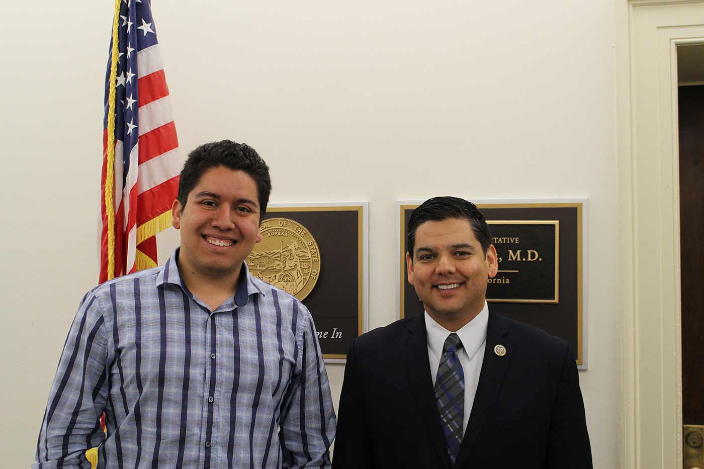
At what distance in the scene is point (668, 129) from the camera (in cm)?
212

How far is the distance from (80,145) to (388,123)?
1.38 meters

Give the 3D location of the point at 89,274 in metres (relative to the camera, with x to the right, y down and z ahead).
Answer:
(-1.15, 0.18, 2.52)

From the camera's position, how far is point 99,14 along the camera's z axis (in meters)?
2.57

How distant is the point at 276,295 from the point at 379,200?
71 centimetres

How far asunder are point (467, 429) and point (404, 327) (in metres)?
0.37

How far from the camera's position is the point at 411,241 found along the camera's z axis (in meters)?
1.77

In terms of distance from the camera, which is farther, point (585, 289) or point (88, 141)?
point (88, 141)

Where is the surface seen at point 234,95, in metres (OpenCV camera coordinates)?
(-0.50, -0.59, 2.44)

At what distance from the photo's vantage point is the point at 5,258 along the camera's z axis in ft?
8.46

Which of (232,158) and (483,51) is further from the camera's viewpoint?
(483,51)

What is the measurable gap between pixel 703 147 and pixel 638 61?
1.87 feet

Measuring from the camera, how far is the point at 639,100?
7.00ft

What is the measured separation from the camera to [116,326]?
5.15ft

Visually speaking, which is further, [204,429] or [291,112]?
[291,112]

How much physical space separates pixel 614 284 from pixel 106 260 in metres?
1.91

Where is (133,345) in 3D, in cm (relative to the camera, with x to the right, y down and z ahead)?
(-59, 30, 155)

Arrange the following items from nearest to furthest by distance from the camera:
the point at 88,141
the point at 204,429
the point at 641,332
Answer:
the point at 204,429 → the point at 641,332 → the point at 88,141

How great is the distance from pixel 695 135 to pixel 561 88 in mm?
700

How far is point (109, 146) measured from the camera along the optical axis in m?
2.22

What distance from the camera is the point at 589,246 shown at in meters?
2.16

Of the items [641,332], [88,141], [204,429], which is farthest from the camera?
[88,141]

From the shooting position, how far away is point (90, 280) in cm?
252
